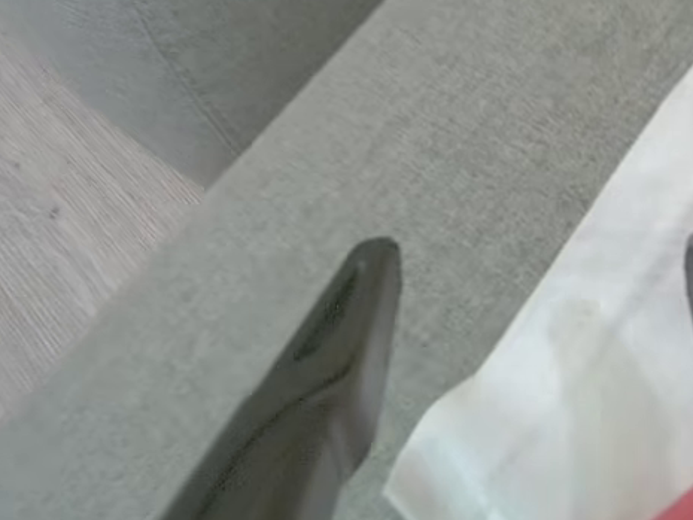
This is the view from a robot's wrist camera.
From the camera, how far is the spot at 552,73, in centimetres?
roughly 15.6cm
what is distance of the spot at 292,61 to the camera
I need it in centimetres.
roughly 31.7cm
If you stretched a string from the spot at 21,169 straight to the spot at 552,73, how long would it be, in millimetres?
roughly 671mm
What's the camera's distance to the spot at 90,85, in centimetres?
roughly 36.4cm
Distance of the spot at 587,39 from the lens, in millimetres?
roughly 154mm
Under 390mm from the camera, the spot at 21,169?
no
